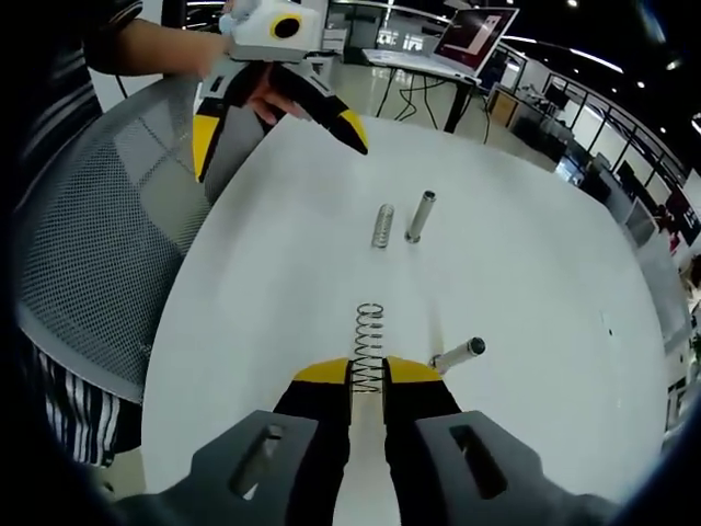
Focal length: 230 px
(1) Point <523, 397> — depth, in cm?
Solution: 14.2 cm.
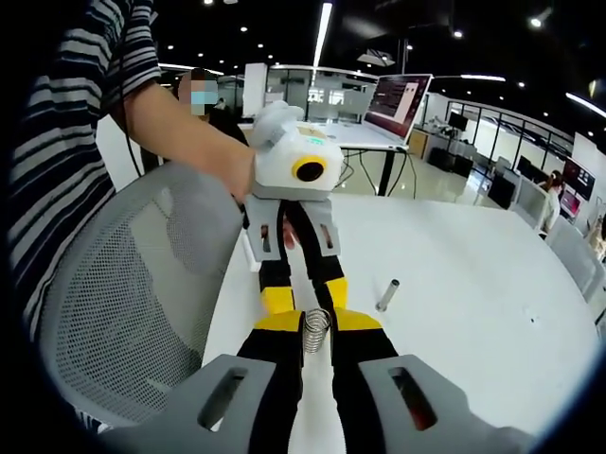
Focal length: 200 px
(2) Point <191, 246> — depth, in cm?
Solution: 26.6 cm.
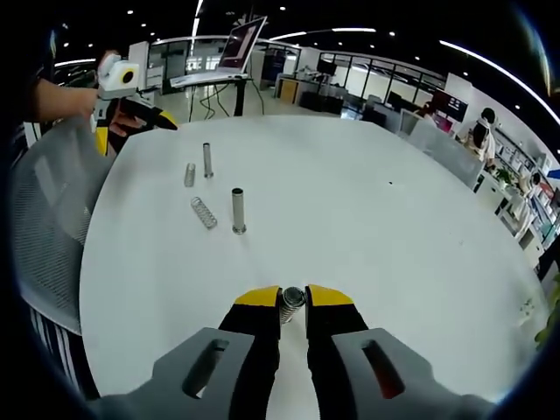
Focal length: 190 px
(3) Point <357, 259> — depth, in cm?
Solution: 20.4 cm.
